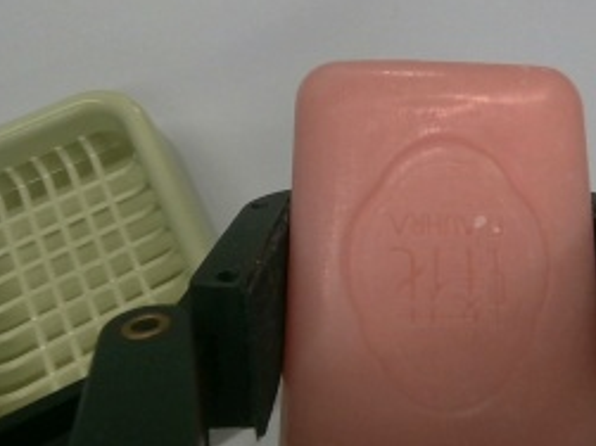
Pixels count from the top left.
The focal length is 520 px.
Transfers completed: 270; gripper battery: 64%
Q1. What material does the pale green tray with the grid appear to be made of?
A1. Molded plastic

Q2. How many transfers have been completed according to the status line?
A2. A total of 270 transfers have been completed.

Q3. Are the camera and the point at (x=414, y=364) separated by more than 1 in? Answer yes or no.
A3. Yes

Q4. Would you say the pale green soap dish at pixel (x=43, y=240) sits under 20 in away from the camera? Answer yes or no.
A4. Yes

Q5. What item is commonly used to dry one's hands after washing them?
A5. A towel

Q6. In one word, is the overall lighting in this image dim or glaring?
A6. Dim

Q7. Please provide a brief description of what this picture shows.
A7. A dark gripper holds a pink bar of soap with an embossed oval emblem, beside a pale green tray with a grid pattern on a light surface.

